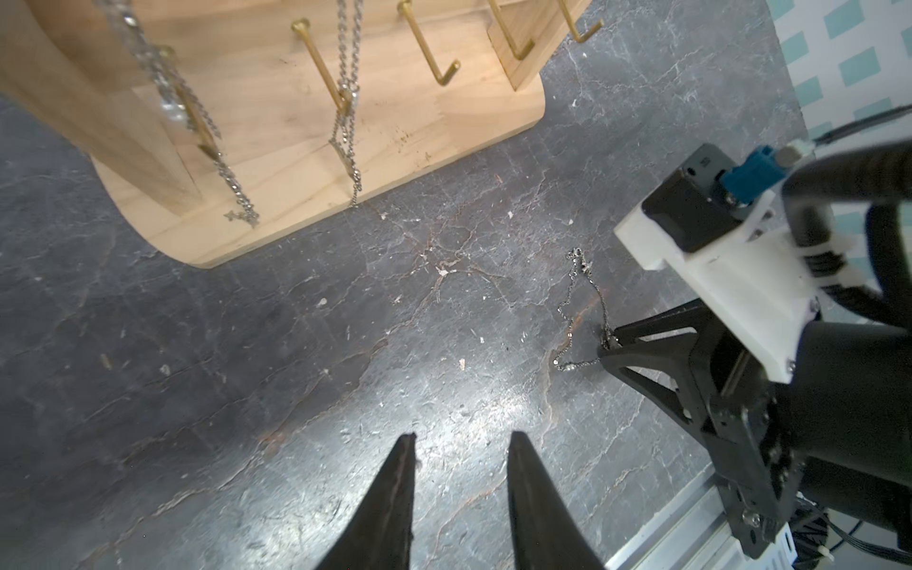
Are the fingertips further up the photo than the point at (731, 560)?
Yes.

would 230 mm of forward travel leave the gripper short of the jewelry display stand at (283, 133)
no

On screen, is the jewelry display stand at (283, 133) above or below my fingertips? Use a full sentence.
The jewelry display stand at (283, 133) appears above the fingertips in the image.

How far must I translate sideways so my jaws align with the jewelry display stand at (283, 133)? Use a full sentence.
Measured left/right from the fingertips, the jewelry display stand at (283, 133) sits 92 mm left.

